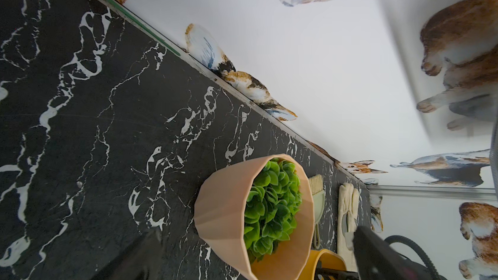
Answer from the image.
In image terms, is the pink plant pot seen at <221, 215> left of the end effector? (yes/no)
Yes.
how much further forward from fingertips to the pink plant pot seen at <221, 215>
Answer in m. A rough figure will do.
About 0.09 m, forward only.
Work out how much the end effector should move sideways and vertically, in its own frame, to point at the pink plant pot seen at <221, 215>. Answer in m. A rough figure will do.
It's 0.04 m to the left and 0.09 m down in the gripper's frame.
